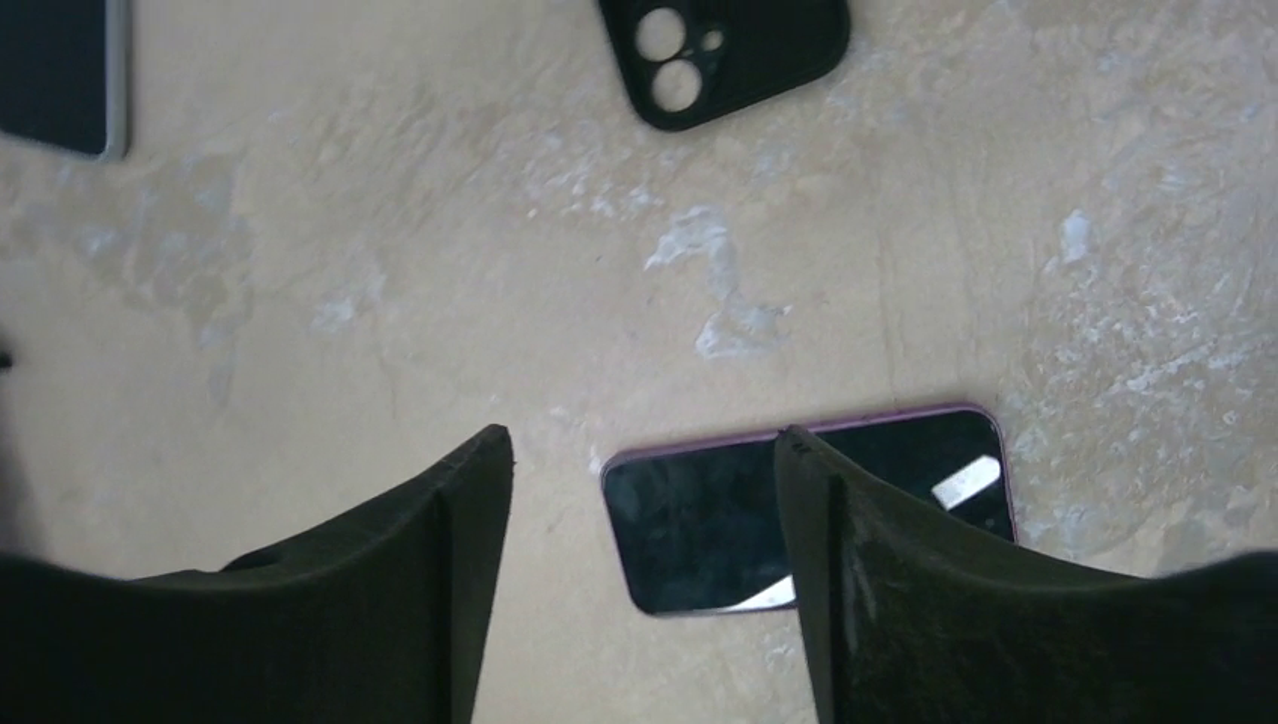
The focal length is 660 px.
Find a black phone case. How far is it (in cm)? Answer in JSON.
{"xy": [787, 36], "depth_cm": 21.1}
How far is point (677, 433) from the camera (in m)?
0.255
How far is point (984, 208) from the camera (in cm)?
21.2
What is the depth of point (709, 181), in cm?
23.1
